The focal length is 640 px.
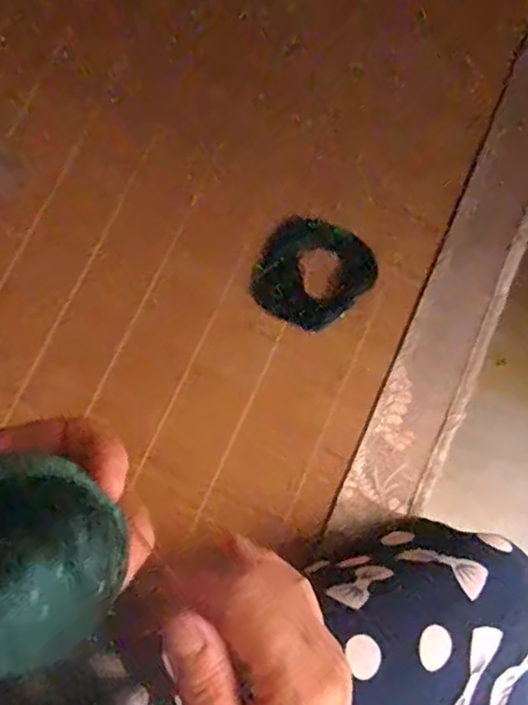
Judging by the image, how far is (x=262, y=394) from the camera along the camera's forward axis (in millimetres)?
526

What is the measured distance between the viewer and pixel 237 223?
59.4 cm

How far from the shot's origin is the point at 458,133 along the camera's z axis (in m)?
0.57

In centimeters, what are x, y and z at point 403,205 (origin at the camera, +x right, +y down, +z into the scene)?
(12.3, -12.9, 57.2)

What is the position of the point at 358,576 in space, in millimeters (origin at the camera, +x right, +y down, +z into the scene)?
(63, 148, 421)

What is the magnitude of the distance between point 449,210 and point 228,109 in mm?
210

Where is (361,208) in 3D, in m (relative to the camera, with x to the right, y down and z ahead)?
(0.087, -0.128, 0.577)

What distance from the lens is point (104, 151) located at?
0.54m

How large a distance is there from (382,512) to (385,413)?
80 mm

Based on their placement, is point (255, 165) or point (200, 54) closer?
point (200, 54)

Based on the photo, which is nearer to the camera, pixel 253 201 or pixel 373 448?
pixel 373 448

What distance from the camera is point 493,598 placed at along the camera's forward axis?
1.341ft

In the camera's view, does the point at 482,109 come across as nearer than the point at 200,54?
No

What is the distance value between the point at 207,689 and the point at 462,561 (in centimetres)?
24.7

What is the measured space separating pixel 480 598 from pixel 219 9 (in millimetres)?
459

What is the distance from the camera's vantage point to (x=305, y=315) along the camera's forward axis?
538 mm

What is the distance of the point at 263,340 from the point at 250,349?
0.01m

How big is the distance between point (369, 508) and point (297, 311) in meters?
0.17

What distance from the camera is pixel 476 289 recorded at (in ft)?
1.79

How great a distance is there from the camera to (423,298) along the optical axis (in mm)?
546

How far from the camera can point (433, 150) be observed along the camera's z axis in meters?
0.57
